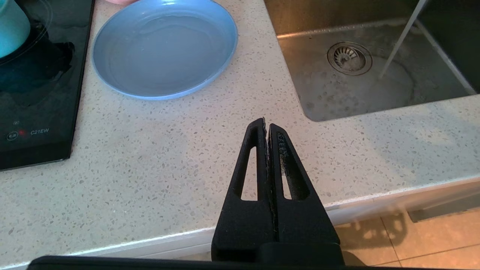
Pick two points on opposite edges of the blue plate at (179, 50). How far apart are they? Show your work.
Real size ≈ 20.2 cm
Edges: (91, 50), (235, 50)
Size in pixels = 235 - 91 = 144 px
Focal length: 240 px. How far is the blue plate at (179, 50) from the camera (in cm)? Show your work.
Distance from the camera = focal length · real size / size in pixels = 240 · 20.2 / 144 = 33.7 cm
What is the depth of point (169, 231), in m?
0.245
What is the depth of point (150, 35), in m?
0.377
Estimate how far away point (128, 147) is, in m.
0.289
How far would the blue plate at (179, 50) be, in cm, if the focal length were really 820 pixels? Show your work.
Distance from the camera = focal length · real size / size in pixels = 820 · 20.2 / 144 = 115.0 cm
